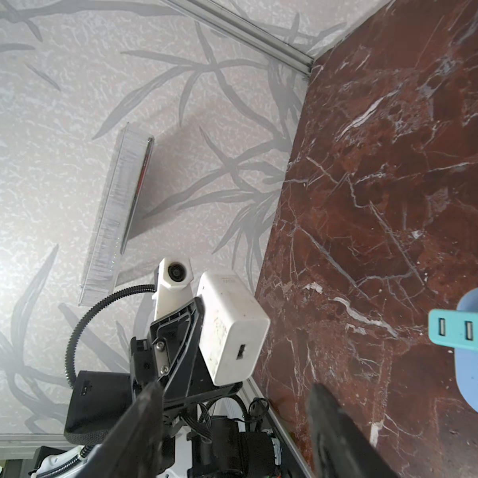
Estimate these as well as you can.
Prompt: Moving the plug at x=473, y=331 the least distance sideways to touch a side border, which border, right or left, would it touch?
Response: Right

Prompt: To fix the centring error on the plug, should the camera be rotated right or left?
Response: Right

